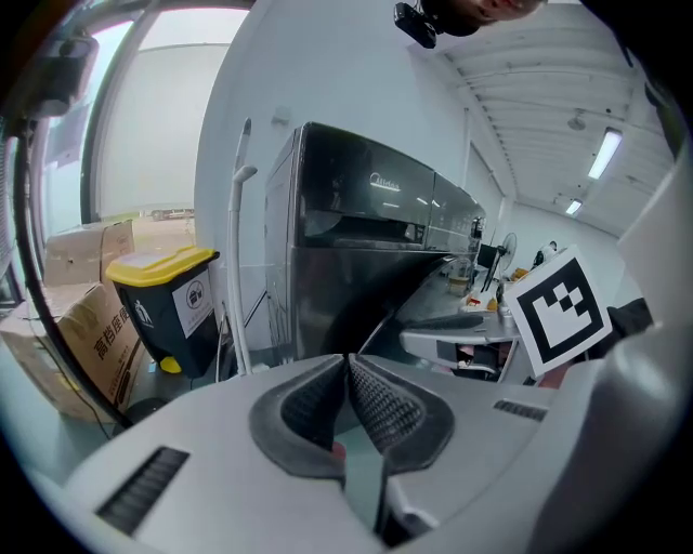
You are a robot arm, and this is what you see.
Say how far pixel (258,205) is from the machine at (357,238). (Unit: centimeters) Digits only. 79.6
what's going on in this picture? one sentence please a fisheye view past a gripper's dark textured fingers shows a dark midea appliance in a white-walled room, with a black and yellow bin and cardboard boxes on the left and a cluttered work area on the right.
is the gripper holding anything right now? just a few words nothing, the fingers look empty
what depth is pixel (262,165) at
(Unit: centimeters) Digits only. 69.1
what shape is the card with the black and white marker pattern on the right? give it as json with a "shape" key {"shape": "square"}
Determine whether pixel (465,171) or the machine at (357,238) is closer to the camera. machine at (357,238)
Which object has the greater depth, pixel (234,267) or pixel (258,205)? pixel (258,205)
